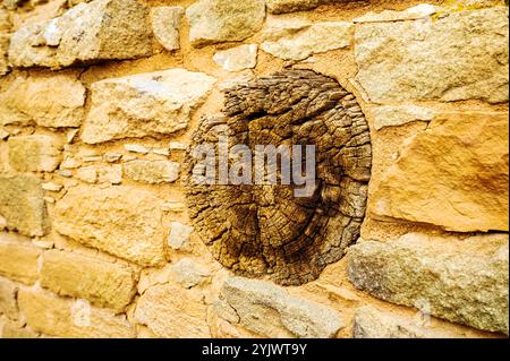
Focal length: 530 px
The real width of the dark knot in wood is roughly 11.2 inches.
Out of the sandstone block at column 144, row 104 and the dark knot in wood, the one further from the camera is the sandstone block.
